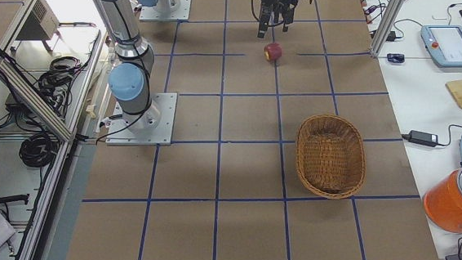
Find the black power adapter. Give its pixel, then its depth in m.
(413, 136), 1.263 m
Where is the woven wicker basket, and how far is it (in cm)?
(330, 156), 112.6 cm
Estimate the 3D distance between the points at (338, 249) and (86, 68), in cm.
224.1
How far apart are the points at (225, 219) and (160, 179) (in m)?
0.289
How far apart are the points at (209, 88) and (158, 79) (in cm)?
23.7
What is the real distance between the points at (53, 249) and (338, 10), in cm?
210.2
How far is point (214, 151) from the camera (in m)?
1.160
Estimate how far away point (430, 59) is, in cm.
148.5
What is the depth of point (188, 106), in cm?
127.1
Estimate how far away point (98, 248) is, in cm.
98.2
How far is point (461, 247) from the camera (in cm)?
104.7
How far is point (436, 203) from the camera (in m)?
1.032
